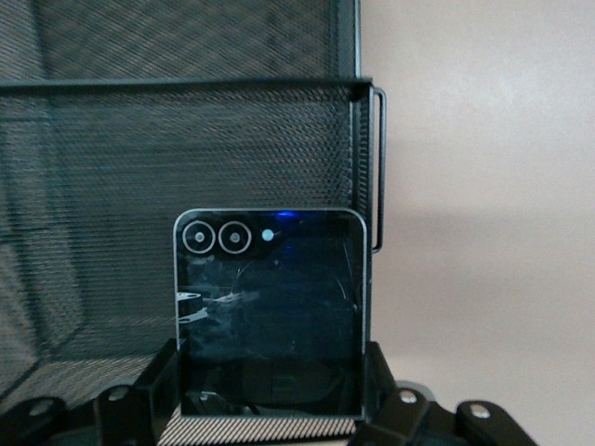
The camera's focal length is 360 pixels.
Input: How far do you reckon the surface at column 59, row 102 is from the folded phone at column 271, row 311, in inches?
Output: Roughly 11.2 inches in a straight line.
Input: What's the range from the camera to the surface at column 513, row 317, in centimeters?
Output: The depth is 36.9 centimeters.
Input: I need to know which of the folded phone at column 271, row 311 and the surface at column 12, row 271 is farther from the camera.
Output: It's the surface at column 12, row 271.
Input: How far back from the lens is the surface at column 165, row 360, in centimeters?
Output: Its depth is about 13.4 centimeters.
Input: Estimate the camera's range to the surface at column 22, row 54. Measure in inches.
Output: Its depth is about 10.8 inches.
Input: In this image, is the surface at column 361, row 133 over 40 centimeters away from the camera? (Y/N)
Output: N.
